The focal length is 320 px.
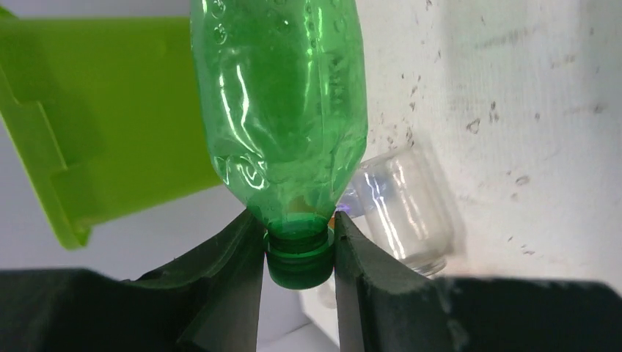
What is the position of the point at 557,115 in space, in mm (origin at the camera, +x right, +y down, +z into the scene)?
(173, -45, 218)

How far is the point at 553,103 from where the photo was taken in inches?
8.57

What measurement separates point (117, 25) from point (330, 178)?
398mm

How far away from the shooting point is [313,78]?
0.09 m

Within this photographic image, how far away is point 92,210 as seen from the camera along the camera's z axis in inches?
15.46

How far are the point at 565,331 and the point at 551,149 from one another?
251mm

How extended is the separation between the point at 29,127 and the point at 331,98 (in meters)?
0.39

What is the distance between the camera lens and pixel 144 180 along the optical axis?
0.42 meters

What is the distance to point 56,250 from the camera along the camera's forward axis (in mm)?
609

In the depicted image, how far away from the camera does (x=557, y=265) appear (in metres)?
0.25

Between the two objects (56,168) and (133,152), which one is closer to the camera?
(56,168)

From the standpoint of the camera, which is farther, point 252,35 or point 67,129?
point 67,129

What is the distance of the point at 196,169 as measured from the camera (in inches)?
17.89

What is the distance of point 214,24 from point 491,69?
0.24 metres

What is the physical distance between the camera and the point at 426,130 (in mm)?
324

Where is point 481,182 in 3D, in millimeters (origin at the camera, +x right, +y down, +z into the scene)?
(155, 2, 284)

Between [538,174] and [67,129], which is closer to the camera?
[538,174]

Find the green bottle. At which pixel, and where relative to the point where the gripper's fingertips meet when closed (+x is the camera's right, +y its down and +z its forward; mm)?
[282, 110], offset (-3, -38, -54)
